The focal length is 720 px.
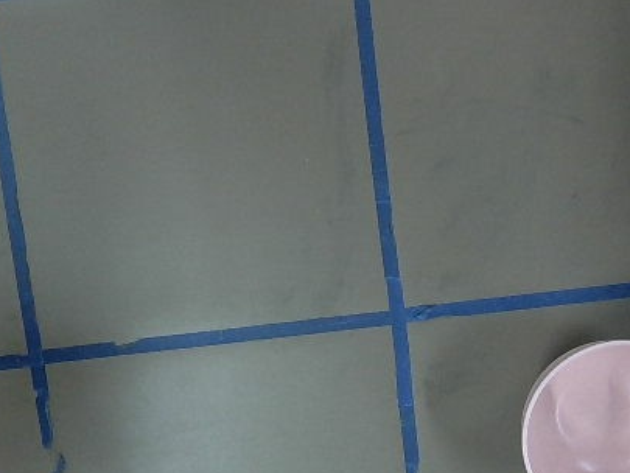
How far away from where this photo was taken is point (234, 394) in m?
0.484

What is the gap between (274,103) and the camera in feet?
1.541

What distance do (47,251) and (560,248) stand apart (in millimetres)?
336

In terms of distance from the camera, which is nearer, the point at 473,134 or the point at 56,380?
the point at 473,134

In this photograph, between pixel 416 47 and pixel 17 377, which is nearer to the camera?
pixel 416 47

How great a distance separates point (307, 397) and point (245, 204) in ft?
0.441

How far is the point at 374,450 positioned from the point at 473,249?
0.151 m

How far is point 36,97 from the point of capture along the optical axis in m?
0.480

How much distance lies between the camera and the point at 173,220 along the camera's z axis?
1.572 feet

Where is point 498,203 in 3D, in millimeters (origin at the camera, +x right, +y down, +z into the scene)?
(119, -22, 463)

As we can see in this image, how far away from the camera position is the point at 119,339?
19.18 inches

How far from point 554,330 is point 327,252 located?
15.9 centimetres

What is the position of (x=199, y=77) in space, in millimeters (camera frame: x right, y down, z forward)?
(-73, -101, 472)

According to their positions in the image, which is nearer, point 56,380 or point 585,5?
point 585,5

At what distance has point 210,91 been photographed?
47.2 cm

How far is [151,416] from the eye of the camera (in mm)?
489

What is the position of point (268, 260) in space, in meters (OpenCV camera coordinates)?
(-0.030, 0.016, 0.476)

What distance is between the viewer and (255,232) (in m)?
0.476

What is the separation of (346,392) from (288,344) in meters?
0.050

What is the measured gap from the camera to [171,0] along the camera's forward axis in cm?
47.0

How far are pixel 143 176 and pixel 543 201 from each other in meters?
0.259
